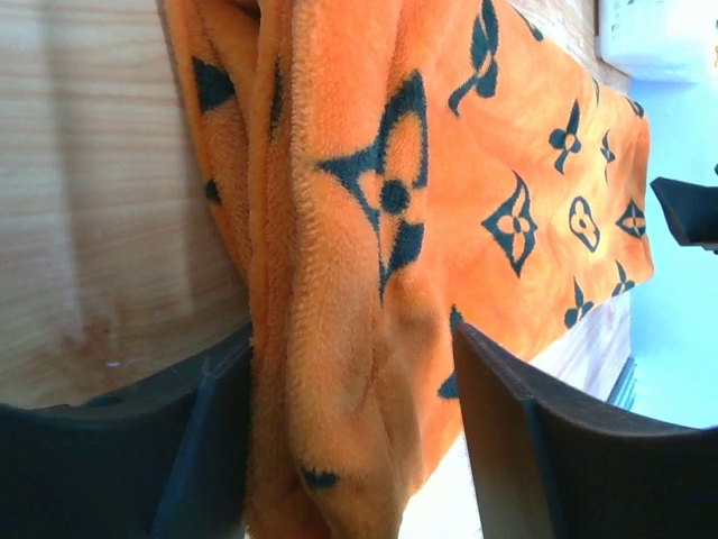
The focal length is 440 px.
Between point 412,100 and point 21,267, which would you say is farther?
point 412,100

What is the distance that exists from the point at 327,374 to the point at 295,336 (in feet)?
0.036

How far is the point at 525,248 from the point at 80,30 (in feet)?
0.733

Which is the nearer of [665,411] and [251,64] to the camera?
[251,64]

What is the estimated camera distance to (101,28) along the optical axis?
106 millimetres

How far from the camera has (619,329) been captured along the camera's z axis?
26.28 inches

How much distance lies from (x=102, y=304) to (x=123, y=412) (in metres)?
0.054

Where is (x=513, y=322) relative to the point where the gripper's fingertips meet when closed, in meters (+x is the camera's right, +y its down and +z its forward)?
(0.079, 0.007, 0.081)

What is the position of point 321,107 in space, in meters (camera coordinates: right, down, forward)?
(-0.009, -0.035, 0.093)

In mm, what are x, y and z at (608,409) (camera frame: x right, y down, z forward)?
(43, 24, 78)

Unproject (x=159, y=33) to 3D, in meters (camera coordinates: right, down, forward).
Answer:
(-0.056, -0.065, 0.117)

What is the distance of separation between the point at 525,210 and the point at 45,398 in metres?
0.235

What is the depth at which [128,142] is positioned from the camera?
0.365ft

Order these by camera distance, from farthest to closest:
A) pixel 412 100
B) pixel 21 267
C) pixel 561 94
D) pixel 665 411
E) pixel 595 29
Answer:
pixel 665 411 > pixel 595 29 > pixel 561 94 > pixel 412 100 > pixel 21 267

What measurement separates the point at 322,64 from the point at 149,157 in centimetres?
5.5

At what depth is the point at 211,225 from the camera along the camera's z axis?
0.129 metres

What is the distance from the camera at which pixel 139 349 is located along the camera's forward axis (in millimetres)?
114

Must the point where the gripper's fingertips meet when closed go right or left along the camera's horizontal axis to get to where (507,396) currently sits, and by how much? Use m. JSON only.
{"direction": "right", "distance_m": 0.030}

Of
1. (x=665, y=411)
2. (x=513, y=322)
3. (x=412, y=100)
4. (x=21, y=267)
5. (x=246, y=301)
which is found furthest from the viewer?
(x=665, y=411)

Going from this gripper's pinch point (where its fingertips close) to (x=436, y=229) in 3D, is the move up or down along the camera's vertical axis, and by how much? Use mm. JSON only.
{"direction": "up", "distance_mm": 36}

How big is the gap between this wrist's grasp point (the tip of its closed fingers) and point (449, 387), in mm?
42

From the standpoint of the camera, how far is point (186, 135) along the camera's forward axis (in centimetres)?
12.3

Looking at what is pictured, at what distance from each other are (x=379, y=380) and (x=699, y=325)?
83.3cm

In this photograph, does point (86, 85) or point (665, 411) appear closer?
point (86, 85)

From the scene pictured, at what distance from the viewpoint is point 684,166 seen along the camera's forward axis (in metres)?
0.691

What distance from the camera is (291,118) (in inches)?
3.85

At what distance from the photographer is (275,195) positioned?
10.2 centimetres
